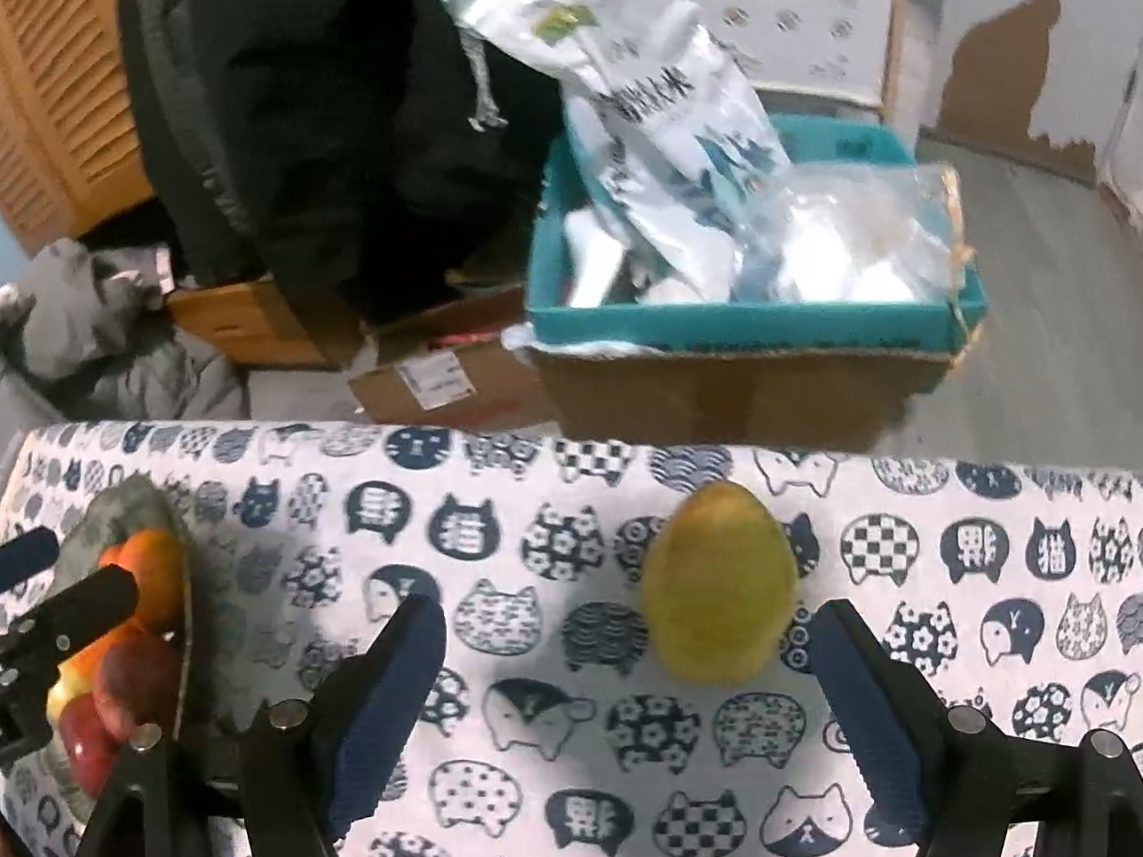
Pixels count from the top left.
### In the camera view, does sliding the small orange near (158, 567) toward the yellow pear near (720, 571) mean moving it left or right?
Right

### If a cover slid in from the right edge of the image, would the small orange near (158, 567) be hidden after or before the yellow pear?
After

